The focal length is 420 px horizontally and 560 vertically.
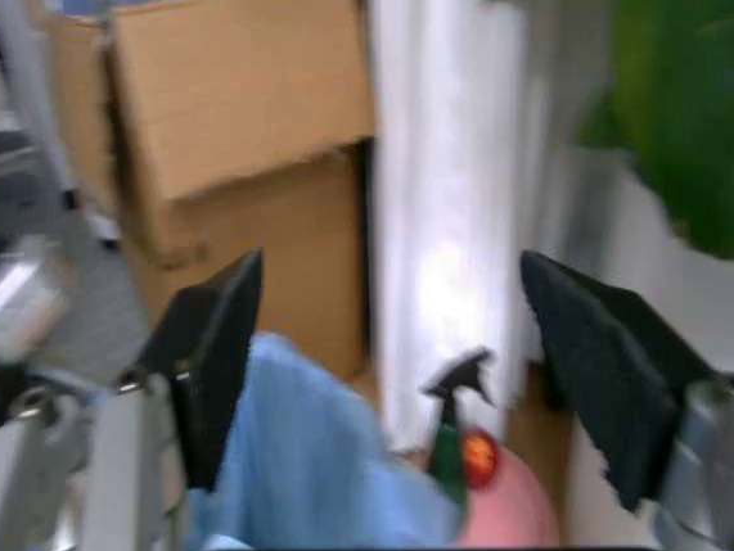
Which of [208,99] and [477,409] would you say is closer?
[208,99]

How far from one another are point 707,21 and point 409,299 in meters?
0.46

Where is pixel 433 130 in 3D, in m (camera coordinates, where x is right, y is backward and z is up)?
(0.087, -0.542, 0.142)

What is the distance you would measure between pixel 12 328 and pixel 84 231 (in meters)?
1.46

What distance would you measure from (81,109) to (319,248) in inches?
15.09

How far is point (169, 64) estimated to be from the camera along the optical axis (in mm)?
477

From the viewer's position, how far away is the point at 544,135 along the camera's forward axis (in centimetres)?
57.5

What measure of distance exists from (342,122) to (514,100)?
235 mm

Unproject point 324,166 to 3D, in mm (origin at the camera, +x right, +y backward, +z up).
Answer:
(-70, -674, 134)

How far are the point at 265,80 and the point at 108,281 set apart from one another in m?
0.91

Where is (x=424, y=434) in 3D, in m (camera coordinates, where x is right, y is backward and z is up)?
(0.099, -0.720, -0.206)

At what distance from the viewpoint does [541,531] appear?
59.7 cm

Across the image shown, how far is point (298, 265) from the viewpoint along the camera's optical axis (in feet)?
2.29

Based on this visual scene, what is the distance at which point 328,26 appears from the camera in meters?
0.59

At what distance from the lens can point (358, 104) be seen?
616 mm

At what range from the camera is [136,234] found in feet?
2.01

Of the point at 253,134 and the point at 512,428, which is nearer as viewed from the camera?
the point at 253,134

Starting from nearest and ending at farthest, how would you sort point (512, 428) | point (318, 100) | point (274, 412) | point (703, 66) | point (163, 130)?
point (703, 66), point (274, 412), point (163, 130), point (318, 100), point (512, 428)

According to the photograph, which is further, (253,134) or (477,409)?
(477,409)

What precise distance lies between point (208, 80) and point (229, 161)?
78 mm

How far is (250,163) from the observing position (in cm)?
53.0

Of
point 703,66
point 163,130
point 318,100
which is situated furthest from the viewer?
point 318,100

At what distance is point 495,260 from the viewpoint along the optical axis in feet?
1.93
